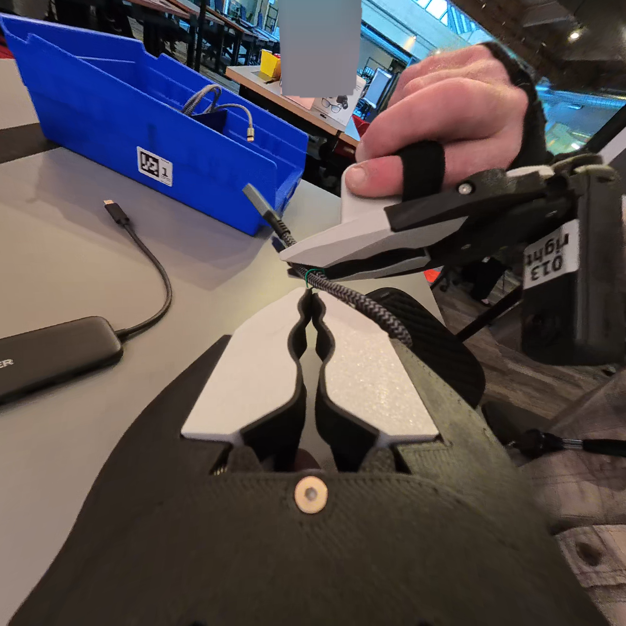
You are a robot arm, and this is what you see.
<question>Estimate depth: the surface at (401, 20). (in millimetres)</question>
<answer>approximately 4994mm</answer>
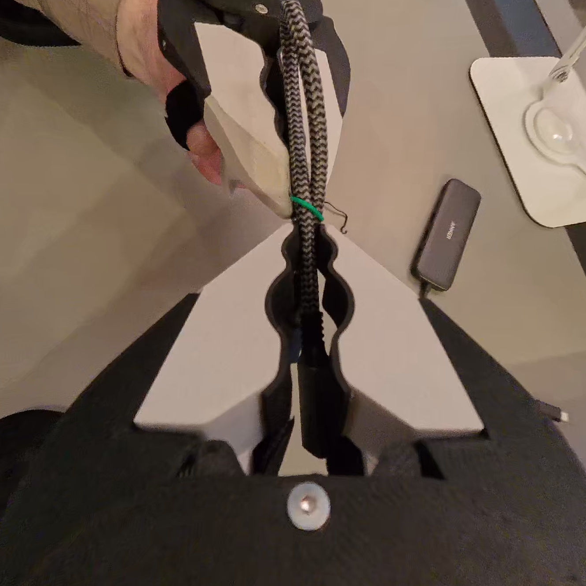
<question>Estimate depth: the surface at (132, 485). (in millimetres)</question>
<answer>approximately 59mm</answer>
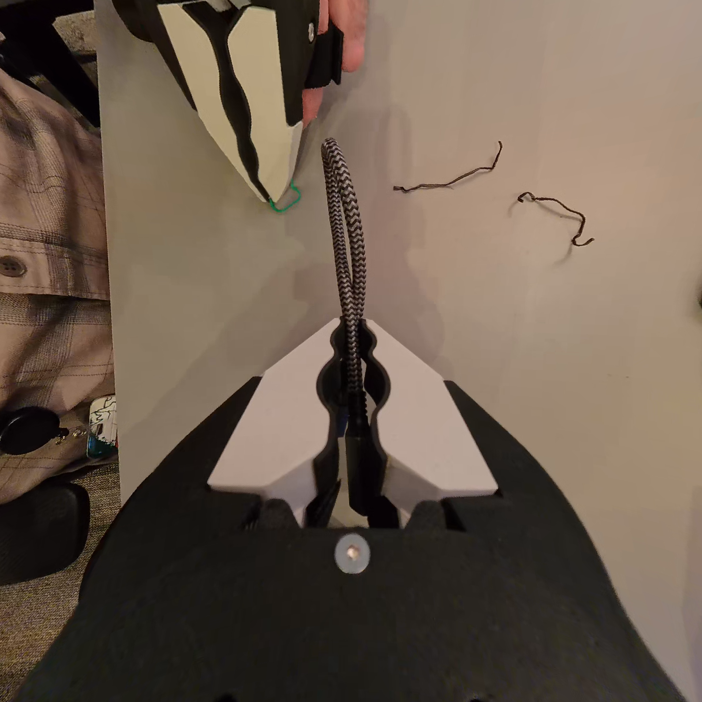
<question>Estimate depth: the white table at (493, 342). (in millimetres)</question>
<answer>approximately 182mm</answer>
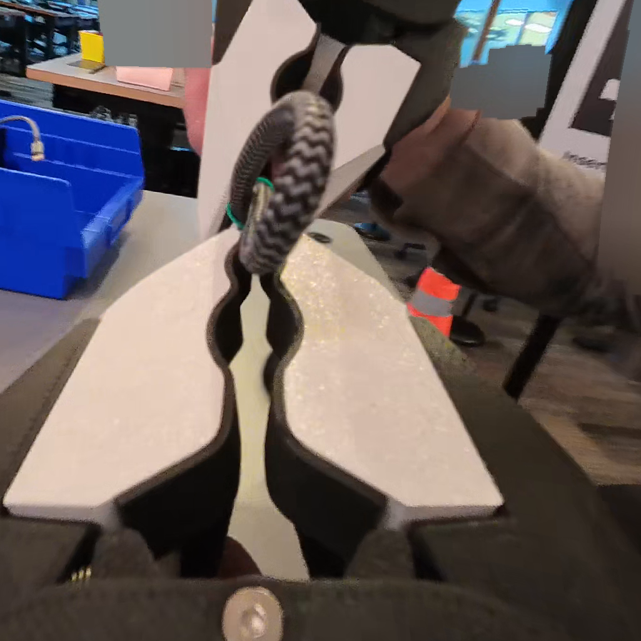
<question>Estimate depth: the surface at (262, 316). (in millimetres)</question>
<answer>approximately 442mm</answer>
